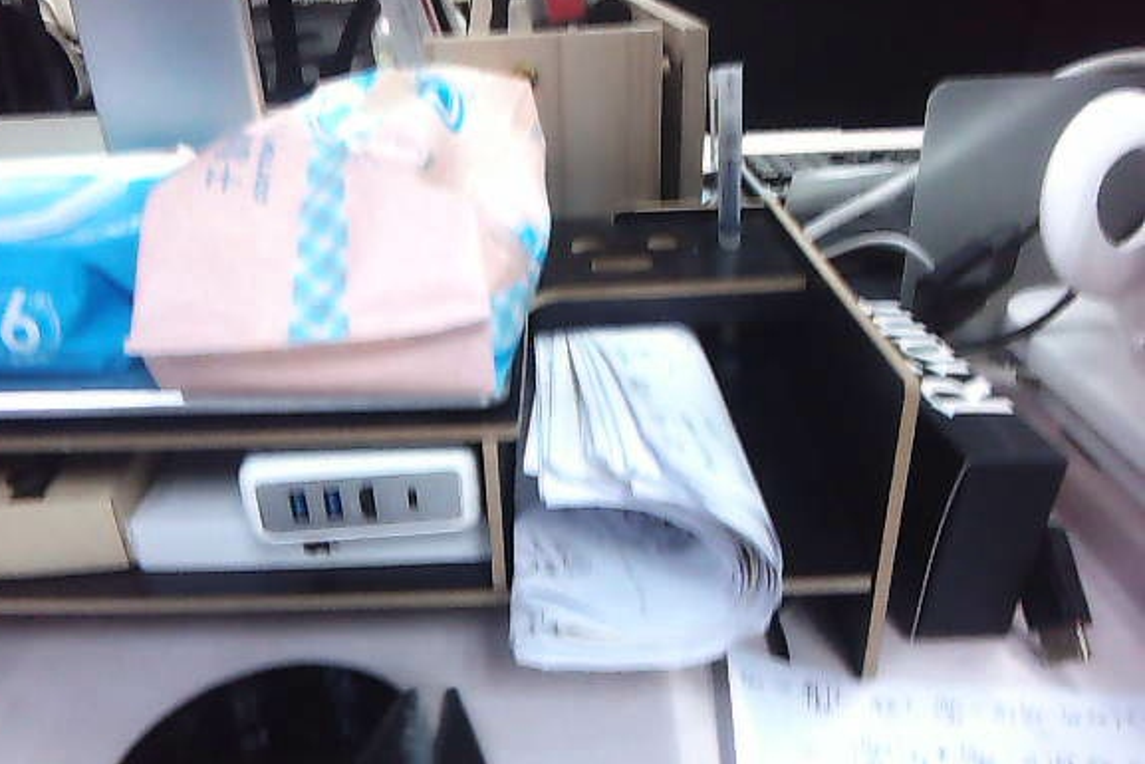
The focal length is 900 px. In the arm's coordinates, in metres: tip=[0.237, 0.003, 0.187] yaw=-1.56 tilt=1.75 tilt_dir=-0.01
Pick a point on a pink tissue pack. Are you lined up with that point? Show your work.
Pink tissue pack: pixel (348, 249)
Spot straight below the gripper: below the picture
Error right in the picture ≈ -0.046 m
Error up in the picture ≈ 0.185 m
Picture right, in the arm's axes = (cos(yaw), sin(yaw)) = (cos(-1.56), sin(-1.56)) = (0.011, -1.000)
Picture up, in the arm's axes = (-sin(yaw), cos(yaw)) = (1.000, 0.011)
Move = error right · picture right + error up · picture up = -0.046 · (0.011, -1.000) + 0.185 · (1.000, 0.011) = (0.184, 0.048) m
New position = tip + move = (0.237, 0.003) + (0.184, 0.048) = (0.421, 0.051) m
Distance to move = √(0.184² + 0.048²) = 0.190 m
Lined up (within 0.02 m)? 0.190 ≥ 0.02, so no
